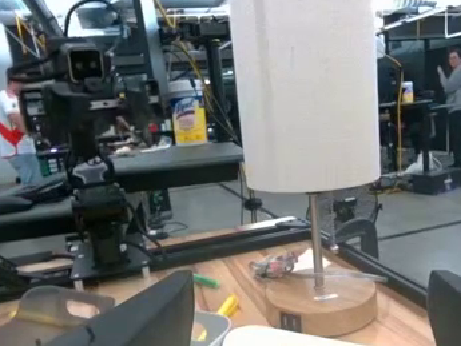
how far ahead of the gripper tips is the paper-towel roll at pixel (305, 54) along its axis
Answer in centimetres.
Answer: 32.7 centimetres
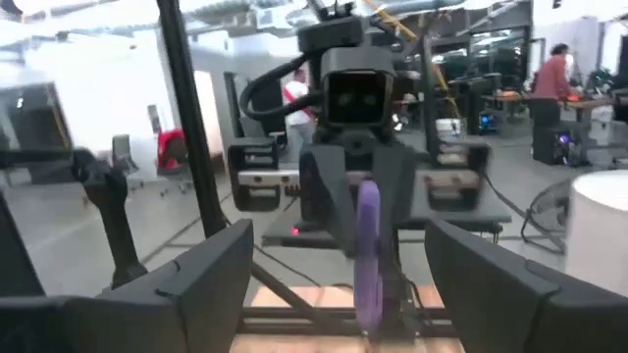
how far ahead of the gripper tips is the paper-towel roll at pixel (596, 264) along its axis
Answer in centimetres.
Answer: 15.1 centimetres
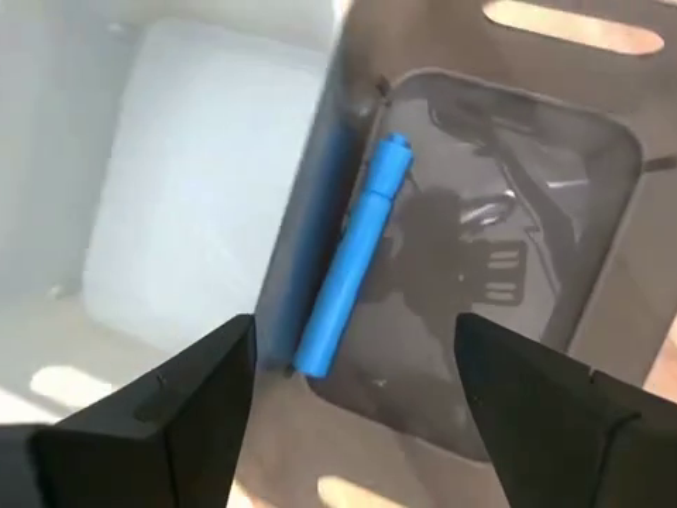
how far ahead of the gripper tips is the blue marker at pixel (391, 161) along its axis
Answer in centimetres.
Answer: 11.4 centimetres
